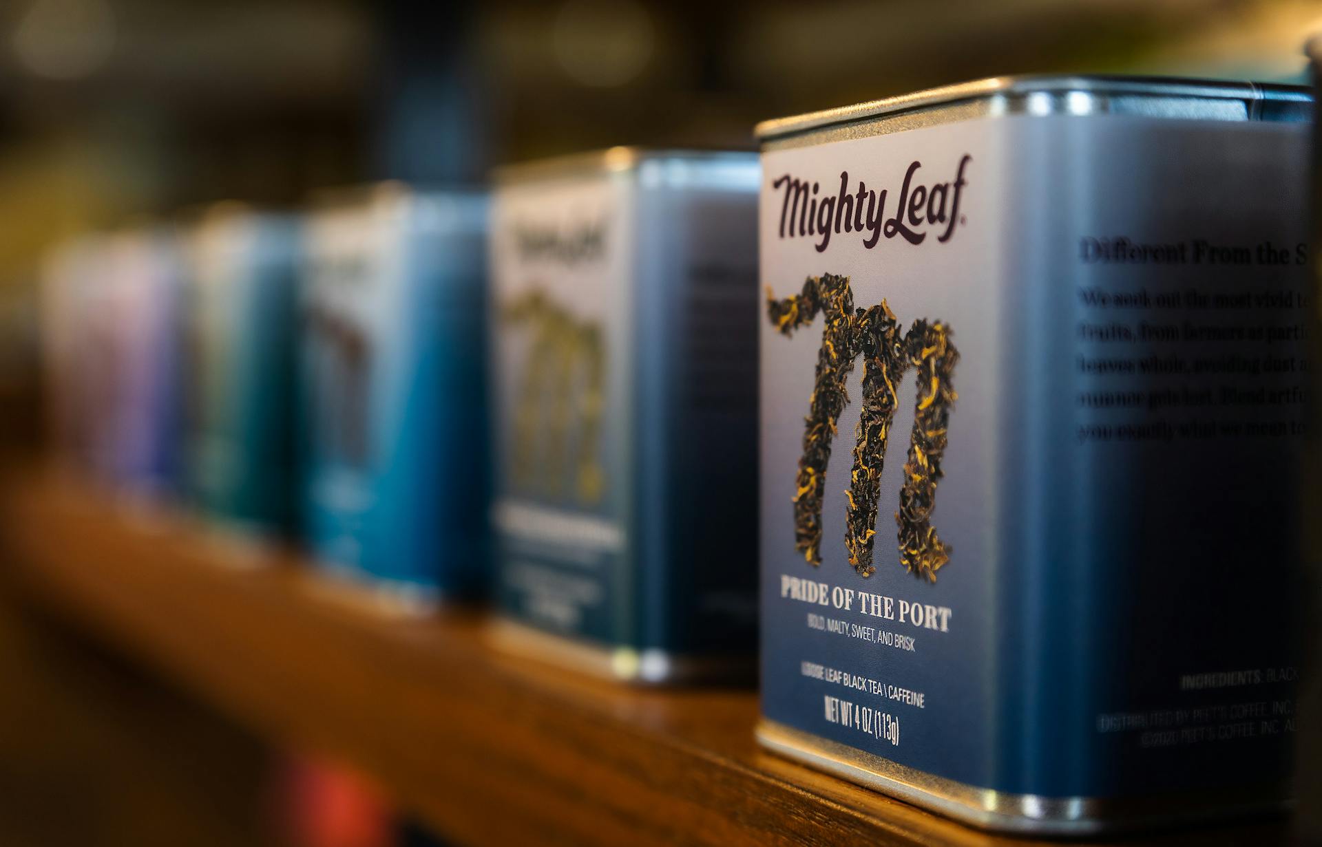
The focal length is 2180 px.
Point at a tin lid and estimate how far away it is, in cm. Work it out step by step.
Pixel: (1075, 102)
Edge pixels: (754, 130), (1309, 94)
Size in the image = √((1309 − 754)² + (130 − 94)²) = 556 px
Real size ≈ 8.8 cm
Distance from the camera = focal length × real size ÷ size in the image = 2180 × 8.8 ÷ 556 = 34.5 cm
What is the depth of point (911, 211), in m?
0.36
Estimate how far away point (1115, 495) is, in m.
0.34
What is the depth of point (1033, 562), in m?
0.34
